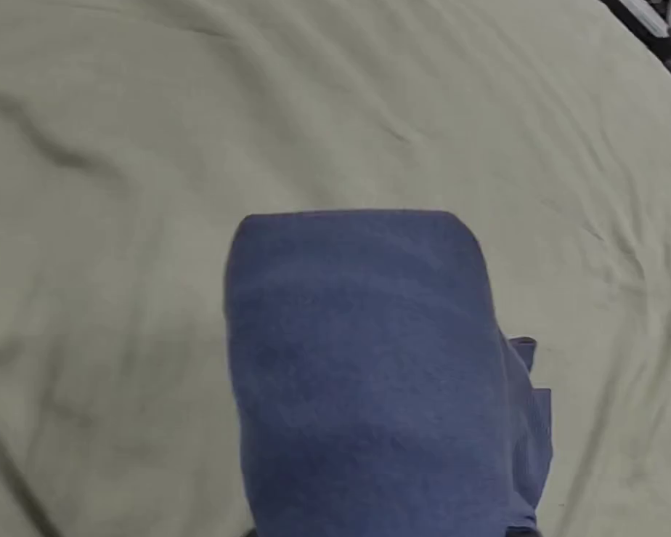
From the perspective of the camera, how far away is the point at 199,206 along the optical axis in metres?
0.205

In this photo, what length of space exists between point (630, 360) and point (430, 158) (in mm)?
239

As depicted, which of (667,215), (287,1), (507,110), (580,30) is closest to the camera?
(287,1)

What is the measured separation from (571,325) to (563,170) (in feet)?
0.504

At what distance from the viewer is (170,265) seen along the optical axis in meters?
0.189

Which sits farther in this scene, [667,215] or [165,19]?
[667,215]

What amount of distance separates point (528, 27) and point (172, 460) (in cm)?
56.7

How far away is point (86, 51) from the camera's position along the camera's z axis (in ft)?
0.703

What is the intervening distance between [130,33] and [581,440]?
415 millimetres

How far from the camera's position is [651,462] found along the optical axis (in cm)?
25.7

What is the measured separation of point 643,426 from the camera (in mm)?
265

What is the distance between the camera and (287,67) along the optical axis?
260 mm

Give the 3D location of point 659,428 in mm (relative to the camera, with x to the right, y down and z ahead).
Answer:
(293, 137, 274)

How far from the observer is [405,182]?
257 millimetres

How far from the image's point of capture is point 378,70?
0.948 ft

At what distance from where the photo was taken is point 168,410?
0.534 feet

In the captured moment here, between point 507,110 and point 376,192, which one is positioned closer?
point 376,192

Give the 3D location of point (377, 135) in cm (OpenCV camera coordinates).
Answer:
(2.6, -8.8, 26.3)

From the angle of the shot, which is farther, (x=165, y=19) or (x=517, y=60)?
(x=517, y=60)

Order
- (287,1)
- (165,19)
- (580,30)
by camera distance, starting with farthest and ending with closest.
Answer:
(580,30)
(287,1)
(165,19)

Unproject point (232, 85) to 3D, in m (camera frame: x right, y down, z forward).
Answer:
(-0.065, -0.114, 0.239)

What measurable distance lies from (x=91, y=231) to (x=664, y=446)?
0.462 meters

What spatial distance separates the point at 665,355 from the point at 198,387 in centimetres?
40.7
